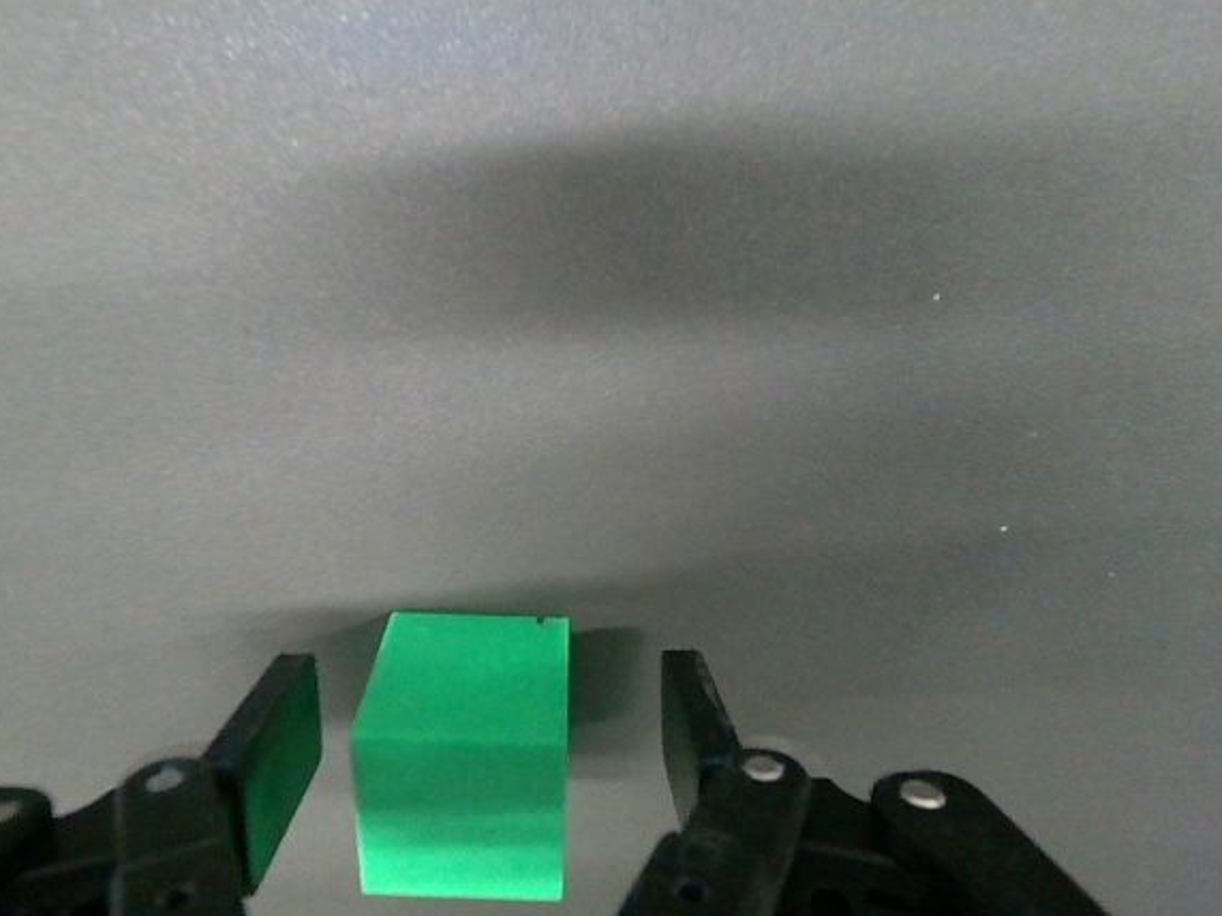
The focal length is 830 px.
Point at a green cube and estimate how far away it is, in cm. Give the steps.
Pixel: (465, 777)
Edge pixels: (351, 752), (567, 759)
Size in the image = sqrt((567 - 351)**2 + (759 - 752)**2) = 216 px
True size ~ 3.4 cm
Depth = focal length * true size / size in the image = 830 * 3.4 / 216 = 13.1 cm
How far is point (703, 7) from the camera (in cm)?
12.1
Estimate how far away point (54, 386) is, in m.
0.145
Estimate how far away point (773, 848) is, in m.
0.091
